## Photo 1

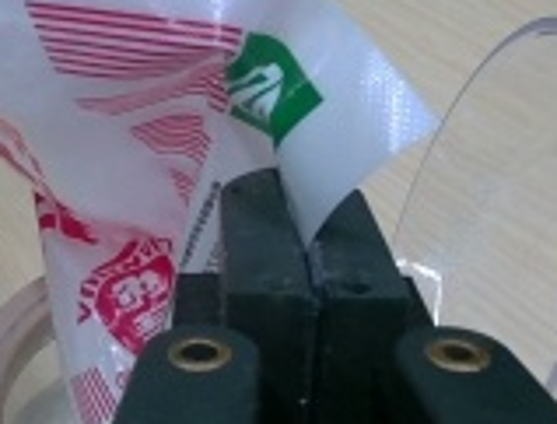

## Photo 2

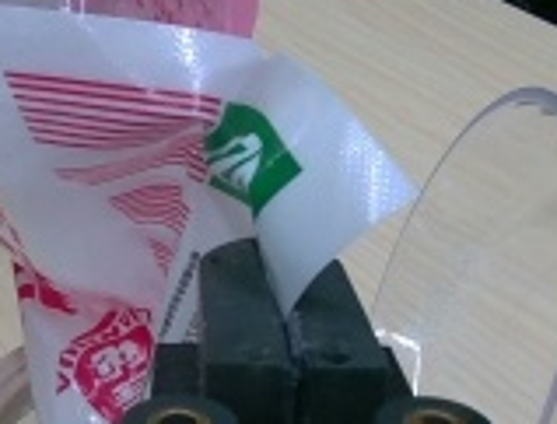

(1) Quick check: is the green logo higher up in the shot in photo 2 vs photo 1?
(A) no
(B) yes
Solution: (A)
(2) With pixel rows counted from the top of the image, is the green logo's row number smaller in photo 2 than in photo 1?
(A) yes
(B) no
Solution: (B)
